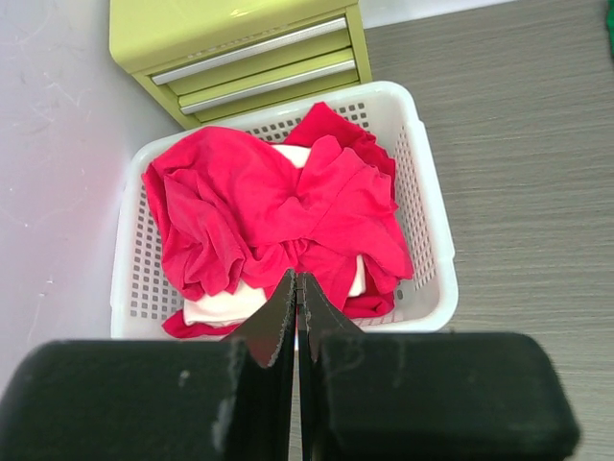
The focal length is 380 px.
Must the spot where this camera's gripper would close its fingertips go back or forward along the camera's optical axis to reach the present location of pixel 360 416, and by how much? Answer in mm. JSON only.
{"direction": "back", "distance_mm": 116}

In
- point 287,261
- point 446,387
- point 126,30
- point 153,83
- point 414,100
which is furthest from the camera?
point 414,100

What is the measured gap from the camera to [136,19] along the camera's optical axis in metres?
0.409

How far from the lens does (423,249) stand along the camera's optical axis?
0.361 metres

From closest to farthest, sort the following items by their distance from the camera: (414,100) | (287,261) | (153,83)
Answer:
(287,261)
(153,83)
(414,100)

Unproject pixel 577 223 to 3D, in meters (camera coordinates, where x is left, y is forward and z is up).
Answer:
(-0.288, 0.398, 0.010)

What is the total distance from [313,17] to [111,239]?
0.334 meters

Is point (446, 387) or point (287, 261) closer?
point (446, 387)

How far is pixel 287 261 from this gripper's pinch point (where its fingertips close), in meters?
0.228

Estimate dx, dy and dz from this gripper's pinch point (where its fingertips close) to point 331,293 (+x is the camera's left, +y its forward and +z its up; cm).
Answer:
(-2.7, 23.5, -4.4)

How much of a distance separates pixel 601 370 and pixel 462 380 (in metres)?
0.431

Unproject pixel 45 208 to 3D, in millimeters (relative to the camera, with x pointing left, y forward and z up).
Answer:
(251, 357, 23)

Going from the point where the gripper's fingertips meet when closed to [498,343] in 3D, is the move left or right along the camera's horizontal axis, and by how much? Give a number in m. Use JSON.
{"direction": "right", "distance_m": 0.021}

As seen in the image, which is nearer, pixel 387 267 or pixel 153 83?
pixel 387 267

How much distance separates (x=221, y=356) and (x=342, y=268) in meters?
0.346

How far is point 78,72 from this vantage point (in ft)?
1.308

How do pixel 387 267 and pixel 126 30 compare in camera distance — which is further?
pixel 126 30

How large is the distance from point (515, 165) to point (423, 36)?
23.8 cm

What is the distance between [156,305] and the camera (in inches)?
17.28

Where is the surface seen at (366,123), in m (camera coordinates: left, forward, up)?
(-0.069, 0.437, 0.127)

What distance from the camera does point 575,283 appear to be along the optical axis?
0.381 m

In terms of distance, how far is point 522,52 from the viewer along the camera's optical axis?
18.97 inches

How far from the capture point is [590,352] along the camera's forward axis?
14.11 inches

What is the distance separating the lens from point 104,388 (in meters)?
0.031

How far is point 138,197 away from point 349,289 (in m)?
0.276

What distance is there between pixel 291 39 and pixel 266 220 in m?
0.206

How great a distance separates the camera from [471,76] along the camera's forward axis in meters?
0.491
